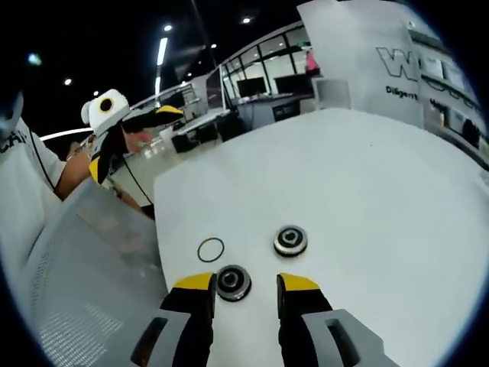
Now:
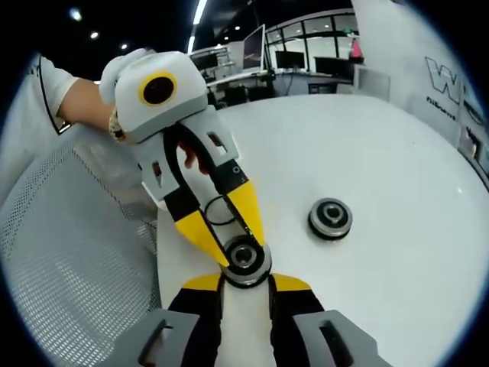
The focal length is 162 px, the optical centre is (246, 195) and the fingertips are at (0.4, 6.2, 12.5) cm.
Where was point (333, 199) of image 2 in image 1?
[291, 225]
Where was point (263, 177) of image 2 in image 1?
[237, 215]
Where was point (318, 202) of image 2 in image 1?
[279, 231]
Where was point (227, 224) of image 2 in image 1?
[216, 260]
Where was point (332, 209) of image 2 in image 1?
[289, 234]
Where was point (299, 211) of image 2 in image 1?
[266, 239]
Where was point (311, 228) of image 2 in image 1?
[276, 250]
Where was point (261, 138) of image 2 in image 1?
[232, 182]
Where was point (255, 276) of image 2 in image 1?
[239, 292]
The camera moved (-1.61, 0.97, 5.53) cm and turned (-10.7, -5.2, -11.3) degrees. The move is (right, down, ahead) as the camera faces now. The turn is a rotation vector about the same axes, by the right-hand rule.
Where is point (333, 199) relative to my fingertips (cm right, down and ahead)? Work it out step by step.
Match in image 1: (291, 225)
Lens distortion: too large to triangulate
Estimated depth ≈ 14.2 cm
Right of the camera ≈ 8.5 cm
Down from the camera ≈ 0.3 cm
Offset = (right, down, depth) - fingertips = (8.5, 0.3, 14.2) - (0.4, 6.2, 12.5) = (8.1, -5.9, 1.7) cm
Between the fingers? no
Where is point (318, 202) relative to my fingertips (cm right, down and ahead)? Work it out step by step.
Match in image 1: (279, 231)
Lens distortion: too large to triangulate
Estimated depth ≈ 14.2 cm
Right of the camera ≈ 6.9 cm
Down from the camera ≈ 0.7 cm
Offset = (right, down, depth) - fingertips = (6.9, 0.7, 14.2) - (0.4, 6.2, 12.5) = (6.5, -5.5, 1.7) cm
Between the fingers? no
